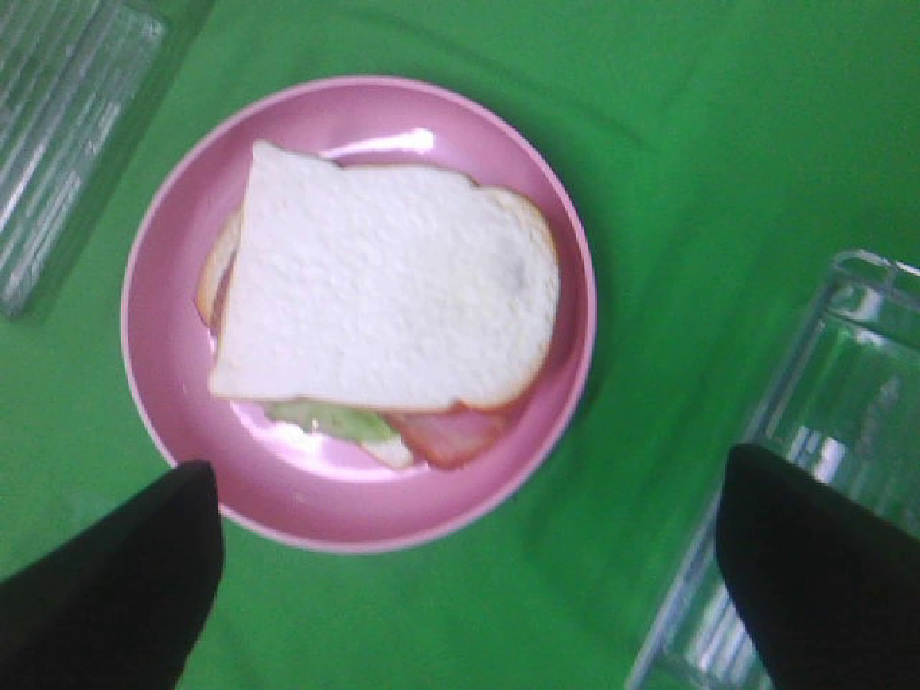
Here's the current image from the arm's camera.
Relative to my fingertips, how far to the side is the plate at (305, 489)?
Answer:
Maybe 0.065 m to the left.
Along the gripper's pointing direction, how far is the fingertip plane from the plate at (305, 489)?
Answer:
0.172 m forward.
